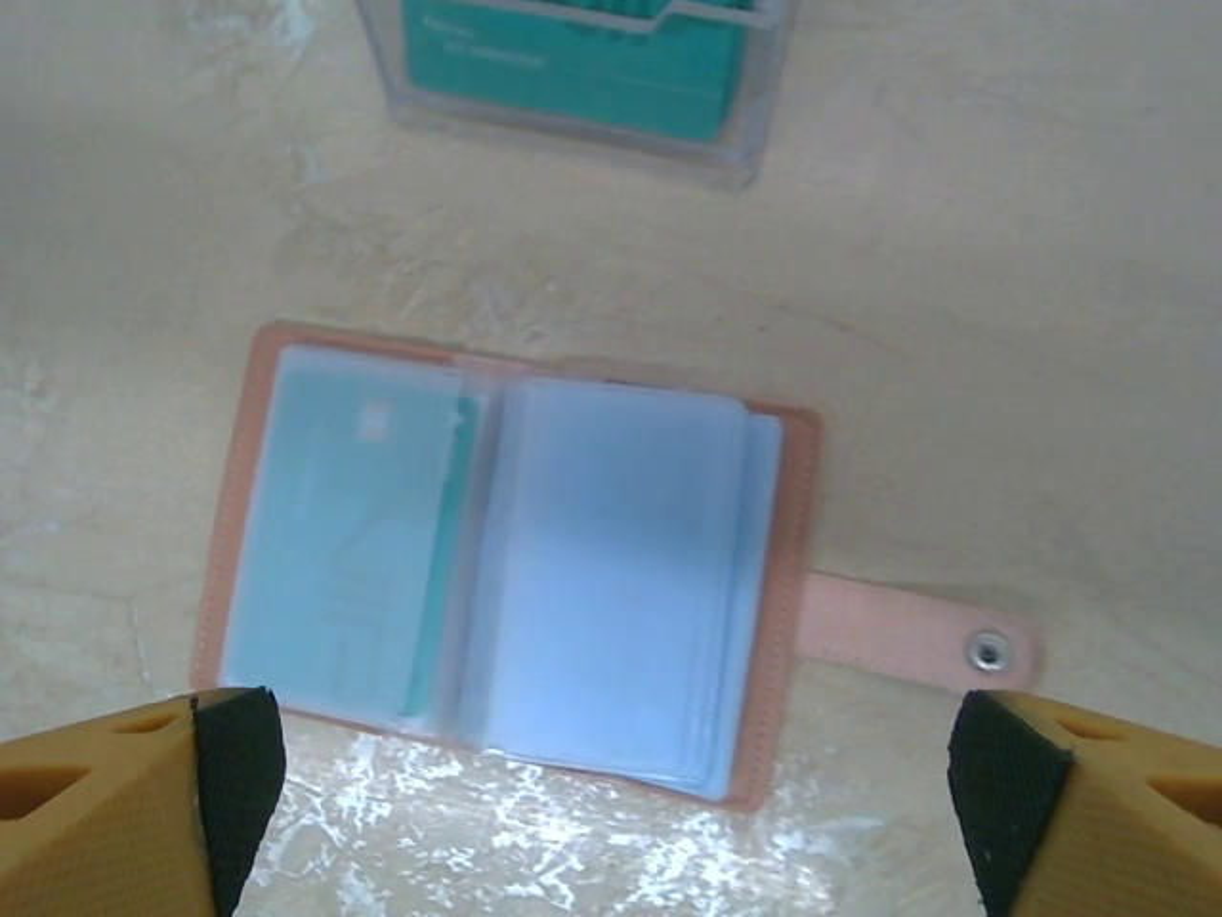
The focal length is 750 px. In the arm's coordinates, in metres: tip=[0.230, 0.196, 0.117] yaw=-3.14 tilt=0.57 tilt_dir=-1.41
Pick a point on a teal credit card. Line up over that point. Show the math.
Teal credit card: at (669, 81)
Where the gripper would land: (652, 627)
Error right in the image ~ 0.005 m
Error up in the image ~ 0.137 m
Image right, in the arm's axes = (cos(yaw), sin(yaw)) = (cos(-3.14), sin(-3.14)) = (-1.000, -0.002)
Image up, in the arm's axes = (-sin(yaw), cos(yaw)) = (0.002, -1.000)
Move = error right * image right + error up * image up = 0.005 * (-1.000, -0.002) + 0.137 * (0.002, -1.000) = (-0.005, -0.137) m
Goal = tip + move = (0.230, 0.196) + (-0.005, -0.137) = (0.225, 0.059) m
Length of the move = sqrt((-0.005)**2 + (-0.137)**2) = 0.137 m
Lined up before moving (within 0.02 m)? 0.137 >= 0.02, so no
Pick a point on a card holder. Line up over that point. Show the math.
Card holder: at (524, 562)
Where the gripper would land: (652, 627)
Error right in the image ~ -0.032 m
Error up in the image ~ 0.015 m
Image right, in the arm's axes = (cos(yaw), sin(yaw)) = (cos(-3.14), sin(-3.14)) = (-1.000, -0.002)
Image up, in the arm's axes = (-sin(yaw), cos(yaw)) = (0.002, -1.000)
Move = error right * image right + error up * image up = -0.032 * (-1.000, -0.002) + 0.015 * (0.002, -1.000) = (0.032, -0.015) m
Goal = tip + move = (0.230, 0.196) + (0.032, -0.015) = (0.262, 0.181) m
Length of the move = sqrt(0.032**2 + (-0.015)**2) = 0.035 m
Lined up before moving (within 0.02 m)? 0.035 >= 0.02, so no
